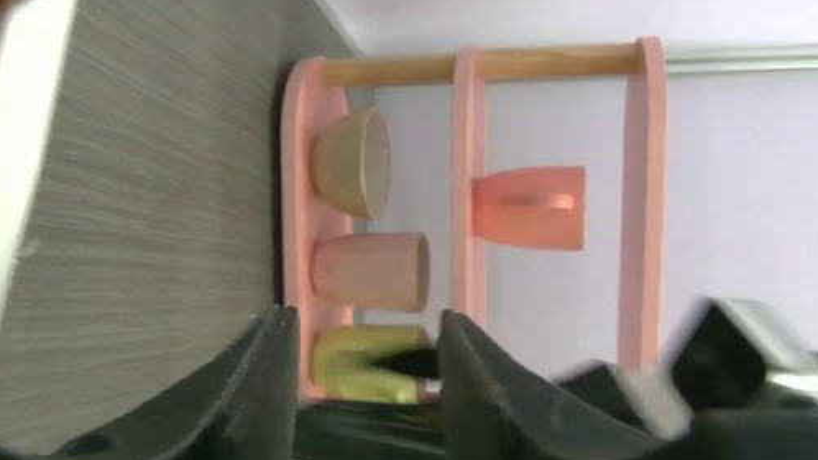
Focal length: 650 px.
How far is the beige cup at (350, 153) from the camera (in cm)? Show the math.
Real size ≈ 9.9 cm
Edges: (350, 114), (350, 214)
Apparent size = 214 - 114 = 100 px
Depth = focal length · real size / apparent size = 650 · 9.9 / 100 = 64.3 cm
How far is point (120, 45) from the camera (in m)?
0.402
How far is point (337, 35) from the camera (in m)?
0.830
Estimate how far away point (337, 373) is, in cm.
64.9
